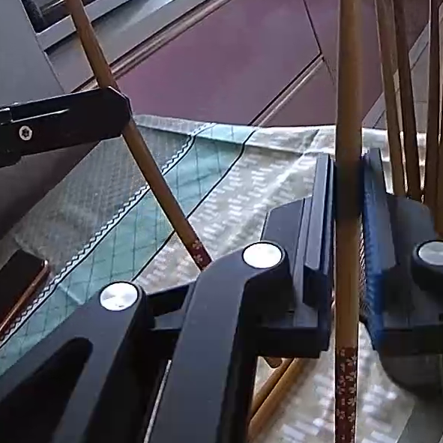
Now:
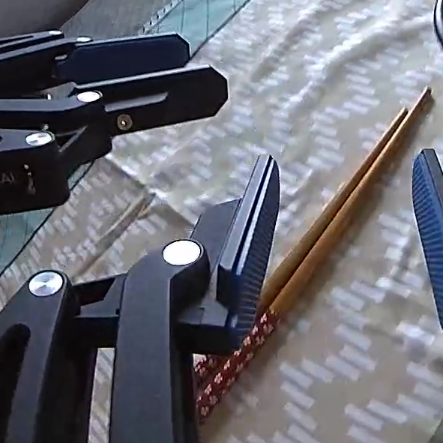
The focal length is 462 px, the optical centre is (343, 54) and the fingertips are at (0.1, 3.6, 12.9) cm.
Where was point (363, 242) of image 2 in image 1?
[303, 394]
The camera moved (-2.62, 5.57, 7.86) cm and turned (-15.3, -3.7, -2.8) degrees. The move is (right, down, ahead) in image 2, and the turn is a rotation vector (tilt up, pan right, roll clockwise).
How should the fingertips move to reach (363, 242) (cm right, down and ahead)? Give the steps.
In image 1: (303, 394)
Lens distortion: too large to triangulate
Depth ≈ 19.8 cm
Right of the camera ≈ 0.9 cm
Down from the camera ≈ 8.6 cm
Offset = (right, down, depth) - fingertips = (0.9, 8.6, 19.8) - (0.1, 3.6, 12.9) = (0.8, 5.0, 6.9) cm
Between the fingers? no
